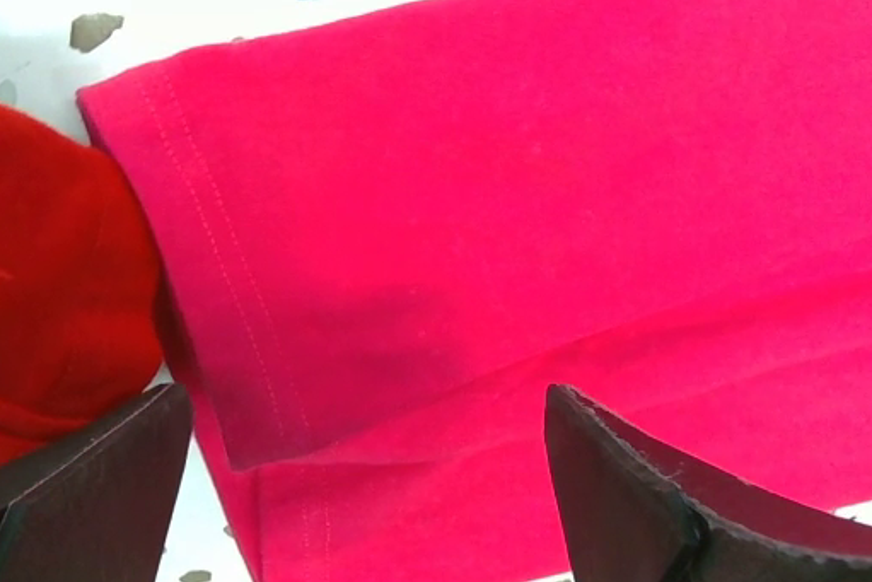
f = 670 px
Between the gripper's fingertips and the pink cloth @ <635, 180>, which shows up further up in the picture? The pink cloth @ <635, 180>
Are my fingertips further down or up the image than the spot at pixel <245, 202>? Down
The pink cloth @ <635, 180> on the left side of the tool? No
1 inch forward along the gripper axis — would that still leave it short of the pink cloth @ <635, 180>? Yes
